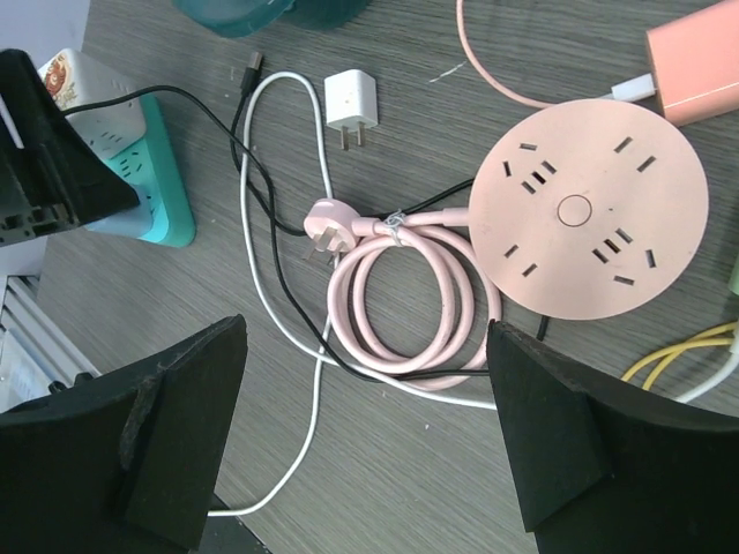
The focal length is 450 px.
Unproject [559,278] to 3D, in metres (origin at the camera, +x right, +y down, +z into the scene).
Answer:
(0.087, 0.001, 0.208)

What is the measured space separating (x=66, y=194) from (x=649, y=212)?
302 millimetres

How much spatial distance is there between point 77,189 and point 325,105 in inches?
6.48

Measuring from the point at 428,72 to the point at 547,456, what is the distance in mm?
239

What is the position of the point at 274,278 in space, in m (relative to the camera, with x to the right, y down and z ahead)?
(-0.074, 0.002, 0.344)

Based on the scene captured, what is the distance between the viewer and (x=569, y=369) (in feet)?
0.33

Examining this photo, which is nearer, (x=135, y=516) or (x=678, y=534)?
(x=678, y=534)

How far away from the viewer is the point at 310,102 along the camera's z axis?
32.0 centimetres

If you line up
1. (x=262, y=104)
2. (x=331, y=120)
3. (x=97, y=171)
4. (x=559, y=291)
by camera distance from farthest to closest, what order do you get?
(x=262, y=104) > (x=97, y=171) > (x=331, y=120) > (x=559, y=291)

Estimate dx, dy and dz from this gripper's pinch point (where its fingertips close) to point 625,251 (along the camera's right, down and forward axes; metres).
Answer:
(0.112, -0.029, 0.045)

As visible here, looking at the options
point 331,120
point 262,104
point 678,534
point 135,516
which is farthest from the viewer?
point 262,104

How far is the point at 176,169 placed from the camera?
393 millimetres

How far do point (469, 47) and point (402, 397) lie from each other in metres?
0.21

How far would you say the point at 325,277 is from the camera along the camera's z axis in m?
0.32

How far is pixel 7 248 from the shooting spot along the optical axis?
1.876 feet

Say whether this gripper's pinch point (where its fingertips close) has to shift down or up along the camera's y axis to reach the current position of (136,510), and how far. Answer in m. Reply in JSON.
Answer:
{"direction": "down", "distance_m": 0.026}

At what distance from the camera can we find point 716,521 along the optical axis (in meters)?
0.06

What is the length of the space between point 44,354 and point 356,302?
467 millimetres

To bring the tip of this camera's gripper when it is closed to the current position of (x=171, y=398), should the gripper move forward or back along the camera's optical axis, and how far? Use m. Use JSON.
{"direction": "back", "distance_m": 0.053}

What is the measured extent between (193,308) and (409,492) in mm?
237

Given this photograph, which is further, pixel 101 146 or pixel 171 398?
pixel 101 146

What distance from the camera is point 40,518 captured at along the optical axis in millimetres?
63

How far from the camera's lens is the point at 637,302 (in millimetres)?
193

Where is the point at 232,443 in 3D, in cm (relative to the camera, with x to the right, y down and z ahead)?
(-11.6, 14.0, 37.6)

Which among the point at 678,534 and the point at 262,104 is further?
the point at 262,104

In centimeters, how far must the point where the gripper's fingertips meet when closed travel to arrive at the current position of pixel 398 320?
14.1

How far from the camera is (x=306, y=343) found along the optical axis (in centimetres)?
32.9
